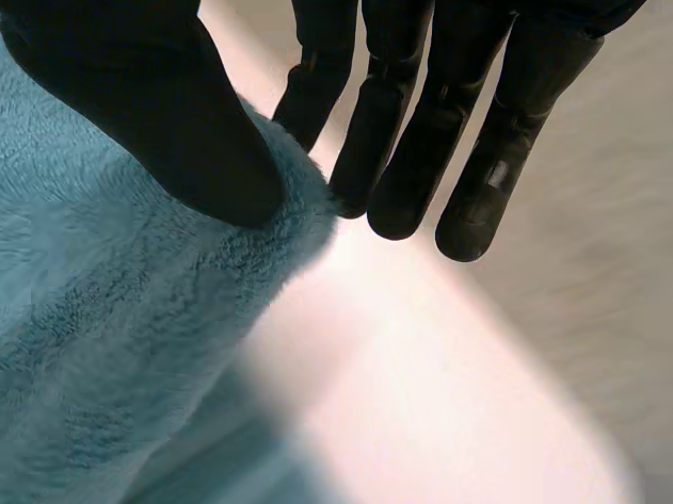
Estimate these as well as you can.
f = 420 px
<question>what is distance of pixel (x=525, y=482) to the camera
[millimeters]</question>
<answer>About 452 millimeters.</answer>
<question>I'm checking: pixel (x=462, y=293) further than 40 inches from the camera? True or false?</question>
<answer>false</answer>
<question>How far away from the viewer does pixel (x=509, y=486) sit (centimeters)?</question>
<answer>I'd estimate 44.0 centimeters.</answer>
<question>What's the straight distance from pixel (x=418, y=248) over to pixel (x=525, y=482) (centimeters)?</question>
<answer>Estimated: 28.8 centimeters.</answer>
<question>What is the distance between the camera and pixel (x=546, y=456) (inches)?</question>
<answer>The depth is 19.1 inches.</answer>
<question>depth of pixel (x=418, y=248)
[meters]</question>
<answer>About 0.549 meters from the camera.</answer>
